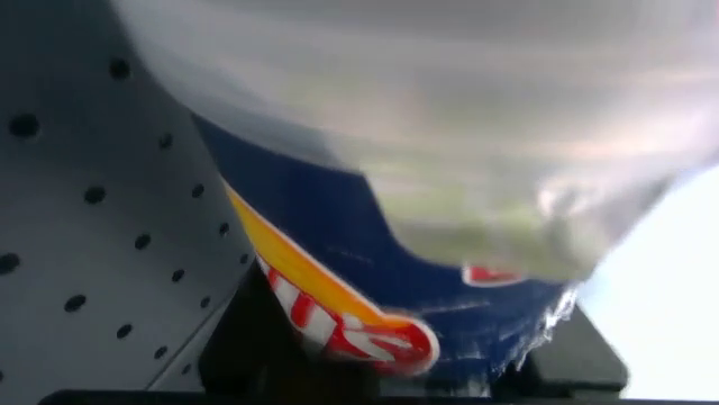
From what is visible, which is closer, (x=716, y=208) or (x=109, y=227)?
(x=109, y=227)

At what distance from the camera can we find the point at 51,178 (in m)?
0.085

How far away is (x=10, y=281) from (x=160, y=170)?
44mm

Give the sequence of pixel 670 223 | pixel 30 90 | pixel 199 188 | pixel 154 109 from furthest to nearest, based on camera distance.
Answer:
pixel 670 223 → pixel 199 188 → pixel 154 109 → pixel 30 90

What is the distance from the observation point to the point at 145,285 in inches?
4.81

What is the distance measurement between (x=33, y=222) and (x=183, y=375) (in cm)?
10.4

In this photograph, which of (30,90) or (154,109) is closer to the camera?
(30,90)

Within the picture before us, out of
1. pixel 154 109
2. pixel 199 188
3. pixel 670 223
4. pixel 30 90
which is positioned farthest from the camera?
pixel 670 223

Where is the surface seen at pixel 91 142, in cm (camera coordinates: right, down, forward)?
(-6.6, -1.6, 8.9)

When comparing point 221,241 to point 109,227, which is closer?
point 109,227

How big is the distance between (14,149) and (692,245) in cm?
36.4

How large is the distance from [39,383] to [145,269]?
4.0 cm

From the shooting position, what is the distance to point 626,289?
0.246m

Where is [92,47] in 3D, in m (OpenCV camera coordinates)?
(-0.060, -0.036, 0.081)

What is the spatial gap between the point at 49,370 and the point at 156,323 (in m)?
0.033

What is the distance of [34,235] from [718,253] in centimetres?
37.2

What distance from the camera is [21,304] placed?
0.091m

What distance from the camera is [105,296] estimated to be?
0.110 meters

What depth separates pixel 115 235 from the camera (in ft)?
0.345

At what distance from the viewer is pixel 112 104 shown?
90mm

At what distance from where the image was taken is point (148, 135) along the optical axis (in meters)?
0.102

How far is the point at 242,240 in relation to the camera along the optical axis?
15.9cm

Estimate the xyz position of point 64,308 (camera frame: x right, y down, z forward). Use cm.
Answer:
(-8.2, 2.8, 10.1)
